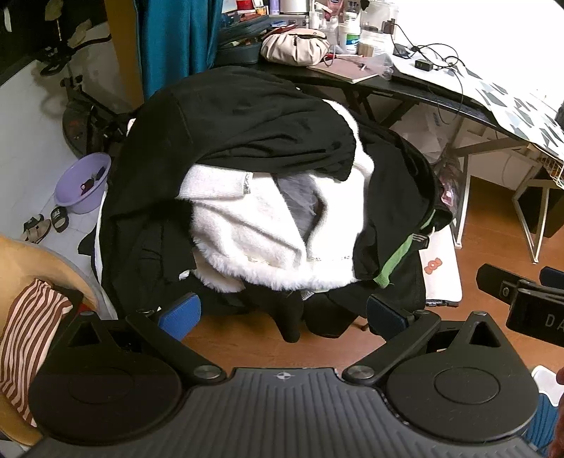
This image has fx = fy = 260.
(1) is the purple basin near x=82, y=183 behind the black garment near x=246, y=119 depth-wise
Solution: Yes
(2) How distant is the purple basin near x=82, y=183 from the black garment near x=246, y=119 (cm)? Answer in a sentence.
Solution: I'd say 152.1 cm.
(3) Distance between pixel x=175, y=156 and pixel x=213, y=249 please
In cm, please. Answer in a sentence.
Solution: It comes to 16.0 cm.
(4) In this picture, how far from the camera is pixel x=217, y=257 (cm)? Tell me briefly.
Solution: About 40.0 cm.
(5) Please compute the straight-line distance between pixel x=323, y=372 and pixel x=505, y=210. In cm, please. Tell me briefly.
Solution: ~188.5 cm
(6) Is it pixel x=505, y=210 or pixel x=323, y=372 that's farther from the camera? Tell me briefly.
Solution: Pixel x=505, y=210, I'd say.
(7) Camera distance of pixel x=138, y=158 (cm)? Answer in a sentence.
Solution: I'd say 32.8 cm.
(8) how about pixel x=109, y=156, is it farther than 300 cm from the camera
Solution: No
